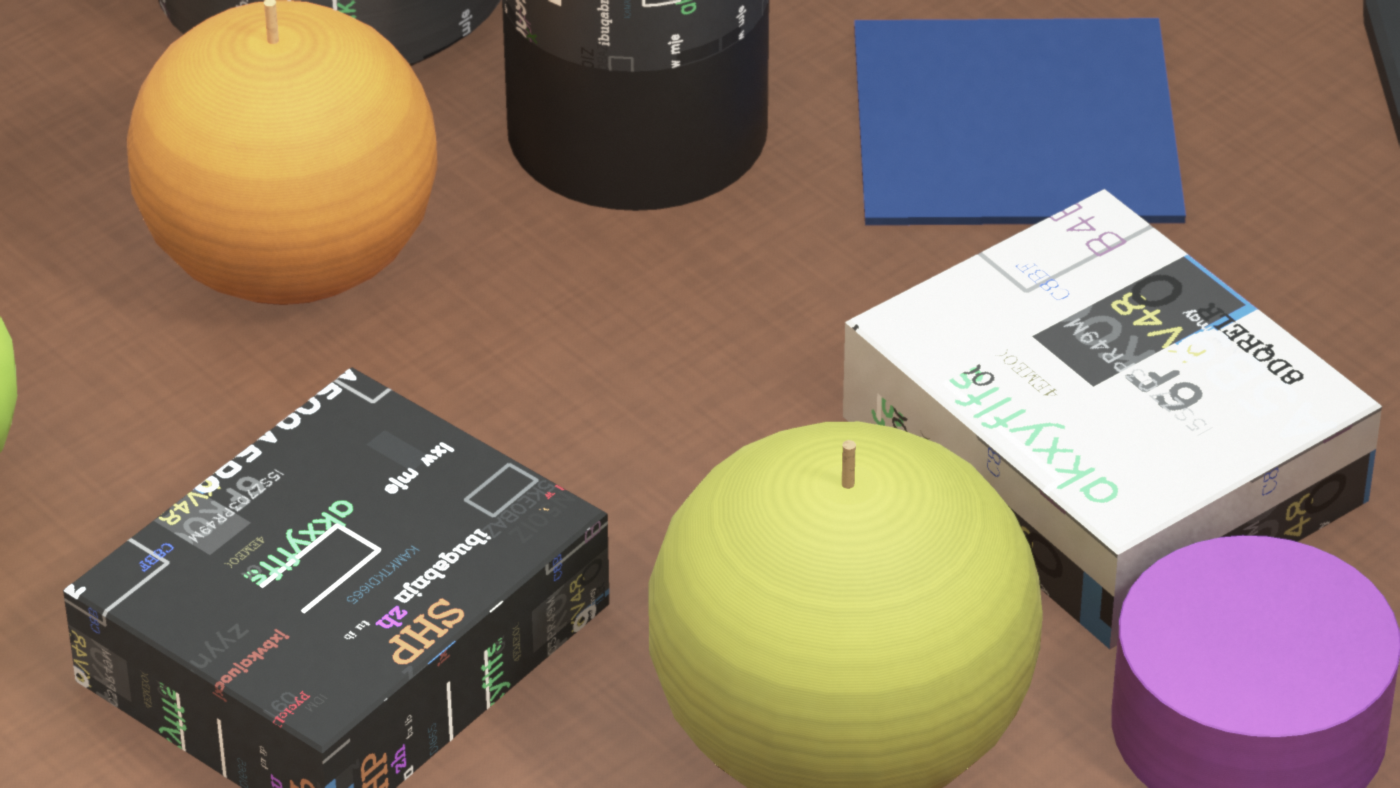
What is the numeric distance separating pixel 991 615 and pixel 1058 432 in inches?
3.29

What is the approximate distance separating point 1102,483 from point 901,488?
0.074m

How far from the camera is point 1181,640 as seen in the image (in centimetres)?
87.1

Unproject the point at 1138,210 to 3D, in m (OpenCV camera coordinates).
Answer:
(0.098, -0.041, 1.003)

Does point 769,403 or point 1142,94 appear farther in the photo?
point 1142,94

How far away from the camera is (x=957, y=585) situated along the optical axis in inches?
32.80

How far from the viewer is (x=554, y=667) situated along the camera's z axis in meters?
0.902

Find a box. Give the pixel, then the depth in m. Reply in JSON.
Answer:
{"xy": [1114, 401], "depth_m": 0.918}

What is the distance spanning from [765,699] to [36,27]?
0.315 m

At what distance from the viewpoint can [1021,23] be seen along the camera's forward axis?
3.456ft

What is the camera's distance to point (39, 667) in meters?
0.903

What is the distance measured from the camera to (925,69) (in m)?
1.041

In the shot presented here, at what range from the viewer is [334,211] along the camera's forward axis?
94.7 cm

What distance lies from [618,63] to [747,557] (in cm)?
17.9

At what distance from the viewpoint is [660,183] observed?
100.2 cm

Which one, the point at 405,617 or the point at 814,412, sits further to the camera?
the point at 814,412

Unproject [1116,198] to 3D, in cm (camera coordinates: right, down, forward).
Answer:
(9.4, -4.4, 100.6)

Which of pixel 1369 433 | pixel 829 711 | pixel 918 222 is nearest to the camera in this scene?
pixel 829 711

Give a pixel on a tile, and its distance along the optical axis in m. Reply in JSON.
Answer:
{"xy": [1013, 119], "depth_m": 1.027}
